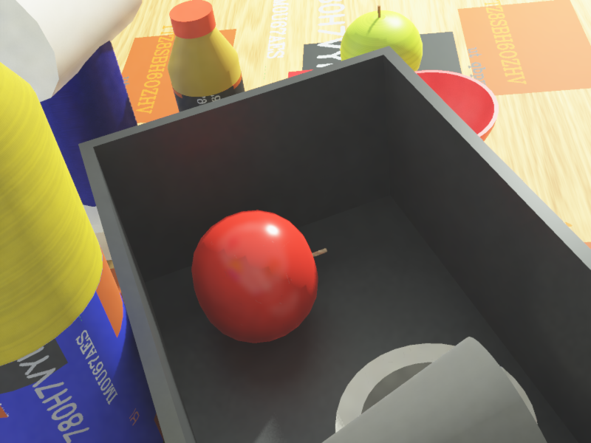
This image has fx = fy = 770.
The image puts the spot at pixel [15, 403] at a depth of 30.2 cm.
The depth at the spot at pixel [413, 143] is 47.9 cm.
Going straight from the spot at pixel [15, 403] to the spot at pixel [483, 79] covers 48.2 cm.
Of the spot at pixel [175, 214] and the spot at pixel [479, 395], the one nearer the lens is the spot at pixel [479, 395].
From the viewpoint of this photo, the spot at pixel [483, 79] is 65.2 cm away.
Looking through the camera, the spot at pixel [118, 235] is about 38.4 cm away.
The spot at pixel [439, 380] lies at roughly 32.4 cm from the camera.
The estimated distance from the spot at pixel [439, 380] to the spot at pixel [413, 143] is 19.4 cm.
